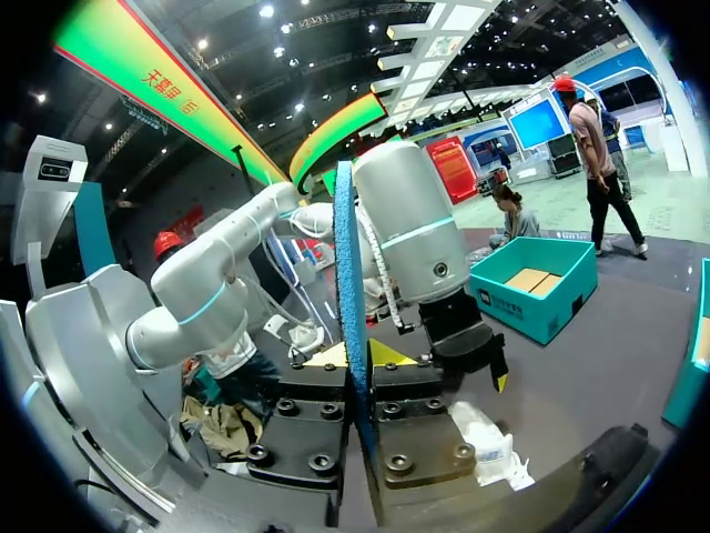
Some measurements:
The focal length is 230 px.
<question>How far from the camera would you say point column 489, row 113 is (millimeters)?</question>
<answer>Roughly 7171 millimeters.</answer>
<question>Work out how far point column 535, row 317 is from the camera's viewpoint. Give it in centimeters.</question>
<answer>Looks like 42.8 centimeters.</answer>
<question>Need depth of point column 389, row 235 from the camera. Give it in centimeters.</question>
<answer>25.7 centimeters from the camera.</answer>
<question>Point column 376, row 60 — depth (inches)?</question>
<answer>Its depth is about 205.6 inches.</answer>
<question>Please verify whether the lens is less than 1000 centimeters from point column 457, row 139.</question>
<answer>Yes</answer>
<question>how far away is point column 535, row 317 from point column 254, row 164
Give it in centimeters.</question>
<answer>Roughly 812.0 centimeters in a straight line.</answer>
